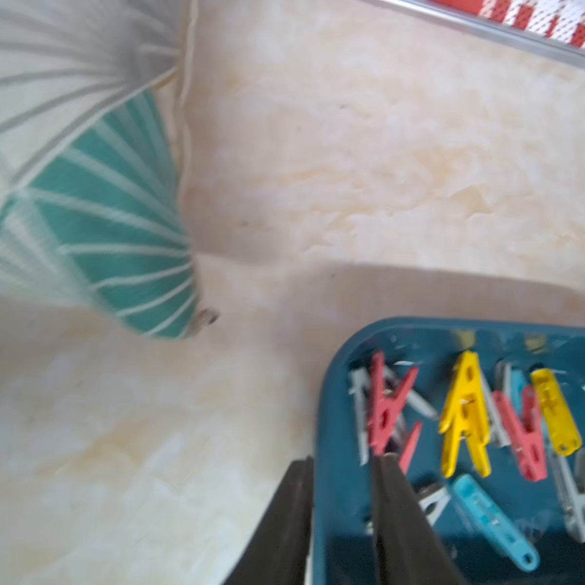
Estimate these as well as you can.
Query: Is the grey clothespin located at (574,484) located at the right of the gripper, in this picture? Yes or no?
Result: Yes.
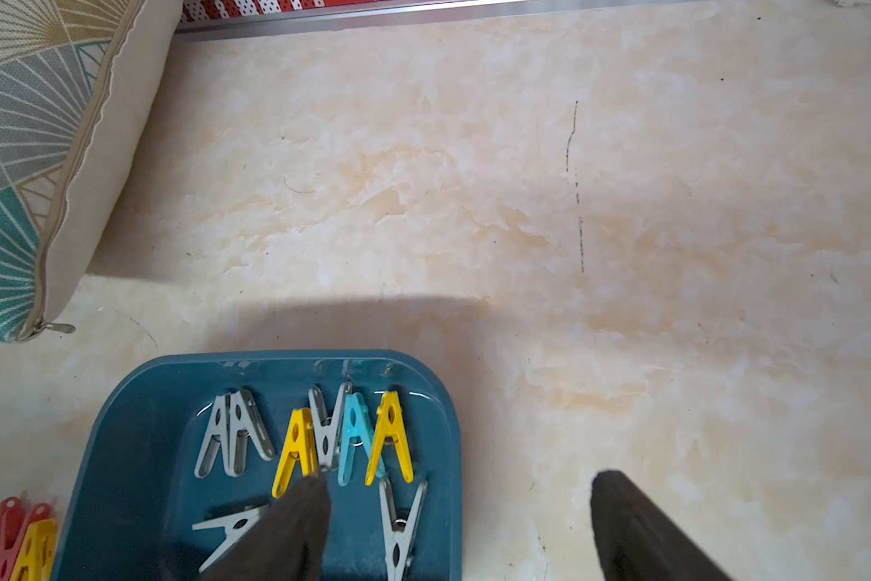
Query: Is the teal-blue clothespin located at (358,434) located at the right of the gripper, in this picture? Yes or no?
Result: No.
